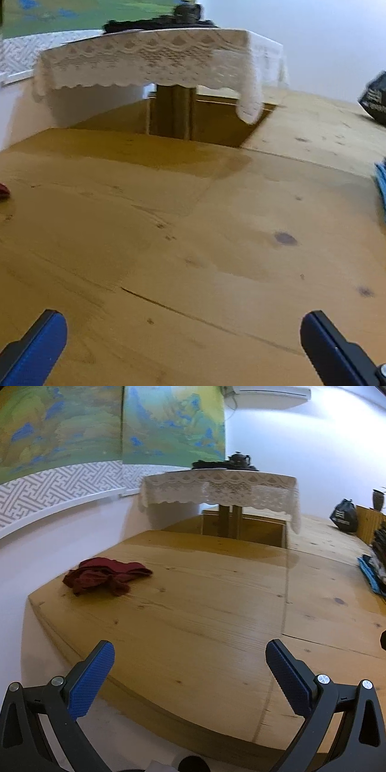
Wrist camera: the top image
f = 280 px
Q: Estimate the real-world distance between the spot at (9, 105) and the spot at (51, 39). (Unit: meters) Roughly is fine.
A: 0.28 meters
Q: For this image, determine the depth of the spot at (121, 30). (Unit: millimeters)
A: 650 millimeters
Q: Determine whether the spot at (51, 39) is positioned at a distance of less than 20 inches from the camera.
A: no
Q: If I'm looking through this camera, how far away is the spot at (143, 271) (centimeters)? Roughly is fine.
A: 31 centimeters
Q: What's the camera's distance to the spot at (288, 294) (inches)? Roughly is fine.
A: 11 inches
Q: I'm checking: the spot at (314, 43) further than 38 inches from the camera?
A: yes
